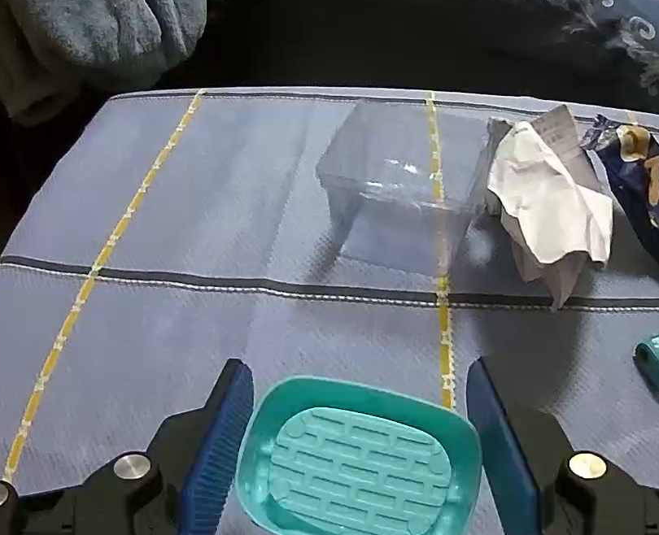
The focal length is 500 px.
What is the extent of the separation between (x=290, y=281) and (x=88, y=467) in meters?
0.11

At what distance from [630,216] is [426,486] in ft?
0.59

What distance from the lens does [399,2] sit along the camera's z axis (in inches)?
20.37

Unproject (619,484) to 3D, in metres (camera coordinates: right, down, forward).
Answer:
(0.046, 0.036, 0.065)

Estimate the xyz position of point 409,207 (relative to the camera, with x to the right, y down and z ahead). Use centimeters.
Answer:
(3.2, -2.4, 19.9)

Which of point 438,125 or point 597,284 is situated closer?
point 597,284

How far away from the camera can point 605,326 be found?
0.19m

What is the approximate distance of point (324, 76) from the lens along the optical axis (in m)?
0.65

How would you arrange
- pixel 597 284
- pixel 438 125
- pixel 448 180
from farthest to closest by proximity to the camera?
pixel 438 125, pixel 448 180, pixel 597 284

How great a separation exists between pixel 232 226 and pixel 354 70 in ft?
1.50

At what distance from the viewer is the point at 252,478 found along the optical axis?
0.11 meters

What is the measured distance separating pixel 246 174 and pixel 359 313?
0.11m

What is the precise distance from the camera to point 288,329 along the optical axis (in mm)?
196

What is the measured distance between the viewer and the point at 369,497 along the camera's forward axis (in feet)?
0.33

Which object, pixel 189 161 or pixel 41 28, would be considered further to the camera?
pixel 41 28

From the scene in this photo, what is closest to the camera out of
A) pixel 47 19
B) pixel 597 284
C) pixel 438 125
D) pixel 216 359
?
pixel 216 359

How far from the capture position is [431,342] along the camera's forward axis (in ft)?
0.63

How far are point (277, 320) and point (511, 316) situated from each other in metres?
0.10

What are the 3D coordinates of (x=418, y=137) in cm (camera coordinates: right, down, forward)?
(5.3, -7.8, 28.7)

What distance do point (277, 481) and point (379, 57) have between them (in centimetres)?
57.5

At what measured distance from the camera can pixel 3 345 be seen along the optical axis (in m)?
0.19

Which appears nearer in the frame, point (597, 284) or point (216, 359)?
point (216, 359)

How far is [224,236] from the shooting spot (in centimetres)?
23.1
